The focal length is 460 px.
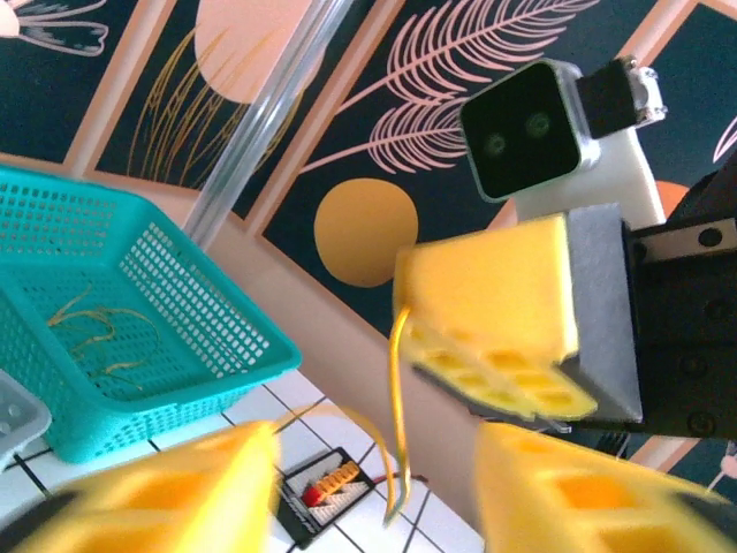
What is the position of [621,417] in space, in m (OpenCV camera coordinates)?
(0.066, 0.036, 0.116)

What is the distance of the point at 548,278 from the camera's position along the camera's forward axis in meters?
0.099

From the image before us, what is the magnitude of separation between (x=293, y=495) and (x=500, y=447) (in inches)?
17.16

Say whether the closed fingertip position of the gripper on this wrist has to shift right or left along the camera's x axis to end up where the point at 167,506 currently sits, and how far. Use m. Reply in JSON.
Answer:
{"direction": "left", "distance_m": 0.032}

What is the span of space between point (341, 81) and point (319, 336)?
421mm

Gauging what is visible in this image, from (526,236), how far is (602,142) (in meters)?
0.086

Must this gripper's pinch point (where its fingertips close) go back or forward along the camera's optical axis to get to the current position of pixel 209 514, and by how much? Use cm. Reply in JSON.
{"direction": "back", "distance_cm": 3.4}

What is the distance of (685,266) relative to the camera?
0.134 m

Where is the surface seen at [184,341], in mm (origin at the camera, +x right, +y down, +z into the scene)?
(-229, 79, 572)

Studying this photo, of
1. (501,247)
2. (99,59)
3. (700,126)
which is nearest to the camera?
(501,247)

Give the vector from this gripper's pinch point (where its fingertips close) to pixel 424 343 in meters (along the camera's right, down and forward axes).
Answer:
(0.013, -0.018, 0.020)

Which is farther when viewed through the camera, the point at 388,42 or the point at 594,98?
the point at 388,42

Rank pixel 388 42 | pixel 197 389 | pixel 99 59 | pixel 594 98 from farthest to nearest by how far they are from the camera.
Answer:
pixel 388 42, pixel 99 59, pixel 197 389, pixel 594 98

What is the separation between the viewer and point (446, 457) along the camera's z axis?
70.1 centimetres

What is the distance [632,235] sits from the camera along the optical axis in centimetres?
14.6

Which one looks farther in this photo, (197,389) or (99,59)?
(99,59)

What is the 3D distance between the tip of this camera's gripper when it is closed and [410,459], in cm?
67.5

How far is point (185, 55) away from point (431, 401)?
60.2 cm

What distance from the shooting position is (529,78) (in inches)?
6.43

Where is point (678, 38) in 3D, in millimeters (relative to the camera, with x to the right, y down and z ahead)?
(401, -308, 578)

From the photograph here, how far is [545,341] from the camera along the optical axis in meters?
0.096

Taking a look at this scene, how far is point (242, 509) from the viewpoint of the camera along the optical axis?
7.4 centimetres

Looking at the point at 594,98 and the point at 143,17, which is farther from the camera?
the point at 143,17

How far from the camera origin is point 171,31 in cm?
55.5

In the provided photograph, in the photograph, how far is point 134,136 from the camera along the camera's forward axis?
61.0 centimetres

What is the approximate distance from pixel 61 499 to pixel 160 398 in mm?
308

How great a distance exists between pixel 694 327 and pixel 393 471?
0.574 metres
